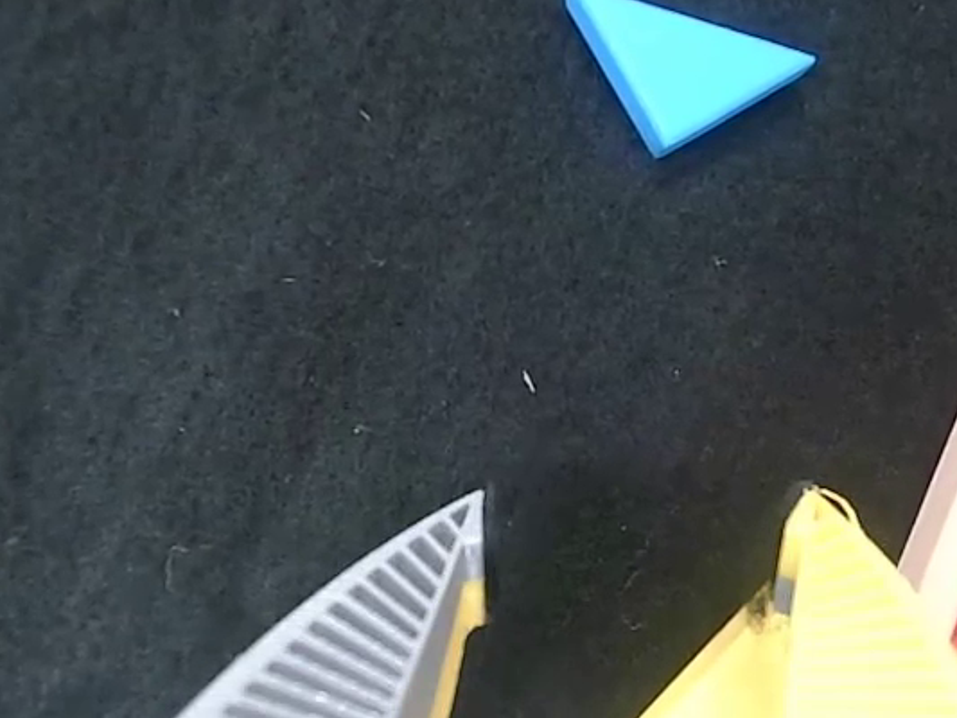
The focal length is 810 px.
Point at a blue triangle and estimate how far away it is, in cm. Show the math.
Location: (690, 72)
Edges: (650, 153), (693, 18)
Size in pixels = √((693 − 650)² + (153 − 18)²) = 142 px
True size ≈ 2.5 cm
Distance = focal length × true size / size in pixels = 810 × 2.5 / 142 = 14.3 cm
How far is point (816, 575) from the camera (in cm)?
11.1
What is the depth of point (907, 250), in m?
0.158
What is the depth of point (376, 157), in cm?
14.7
